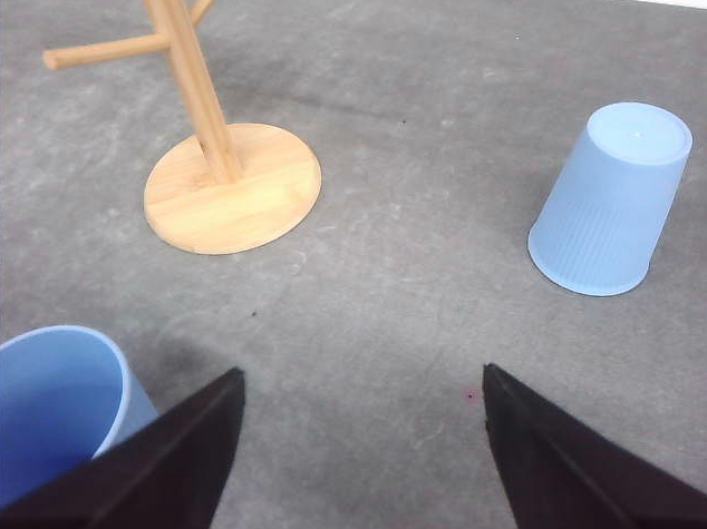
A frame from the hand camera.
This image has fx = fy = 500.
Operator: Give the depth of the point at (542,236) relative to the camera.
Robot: 36.1 cm.
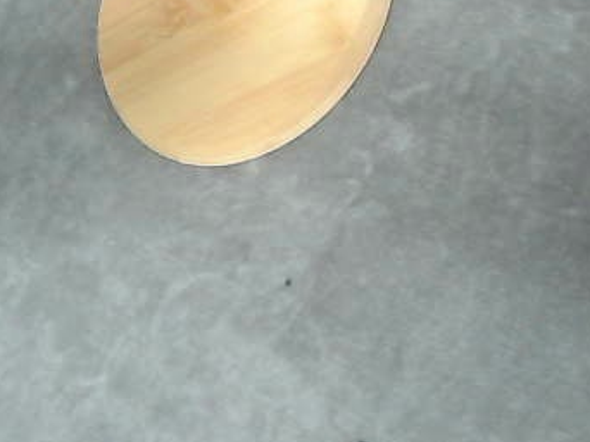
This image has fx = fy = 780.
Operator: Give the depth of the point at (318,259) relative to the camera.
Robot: 32.6 cm.
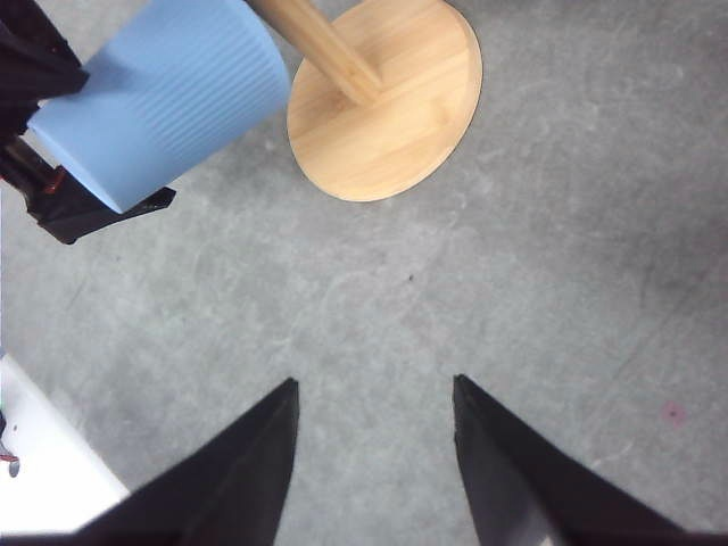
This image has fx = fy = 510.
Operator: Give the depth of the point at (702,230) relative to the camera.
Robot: 25.8 cm.
